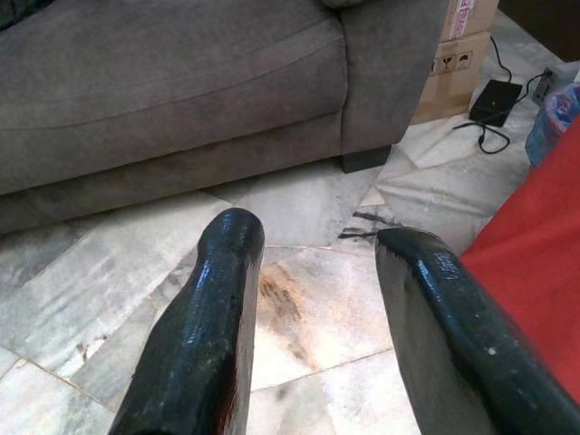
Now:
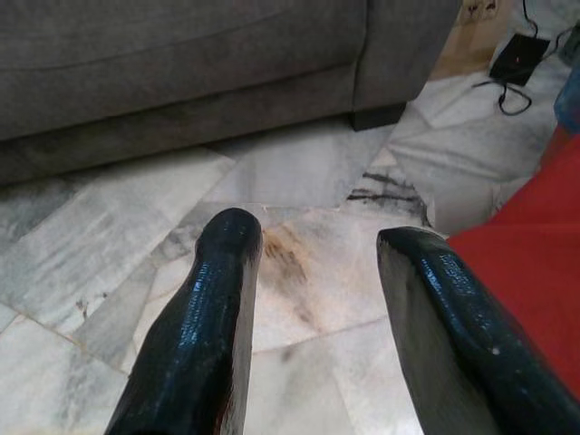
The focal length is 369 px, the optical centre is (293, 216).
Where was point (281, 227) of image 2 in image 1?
[275, 266]
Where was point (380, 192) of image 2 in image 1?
[369, 230]
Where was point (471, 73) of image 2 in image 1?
[452, 117]
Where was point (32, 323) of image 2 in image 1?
[32, 366]
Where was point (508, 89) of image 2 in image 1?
[487, 130]
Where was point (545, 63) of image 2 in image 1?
[519, 105]
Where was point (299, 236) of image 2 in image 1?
[293, 274]
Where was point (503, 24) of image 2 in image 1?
[478, 72]
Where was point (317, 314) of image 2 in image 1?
[311, 350]
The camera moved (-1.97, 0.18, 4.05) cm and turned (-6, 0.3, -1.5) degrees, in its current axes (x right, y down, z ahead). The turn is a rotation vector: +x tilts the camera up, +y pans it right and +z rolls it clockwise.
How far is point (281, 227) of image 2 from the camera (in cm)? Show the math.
In image 1: (275, 266)
Lens distortion: small
Corrected for the turn = (275, 266) rotated by (6, -0.3, 1.5) degrees = (272, 227)
Disparity in x = 272 - 281 = -9 px, too small to triangulate
Estimated depth ≈ 79.6 cm
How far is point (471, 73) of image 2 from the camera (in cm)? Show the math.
In image 1: (452, 117)
Lens distortion: small
Corrected for the turn = (452, 117) rotated by (6, -0.3, 1.5) degrees = (458, 79)
Disparity in x = 458 - 471 = -13 px
Pixels from centre = 458 - 293 = 165 px
Depth = (focal length × move right - pixels from centre × move ahead) / disparity = (369 × (-1.97) - 165 × 4.05) / (-13) = (-726.93 - 668.25) / (-13) = -1395.18 / (-13) = 107.3 cm
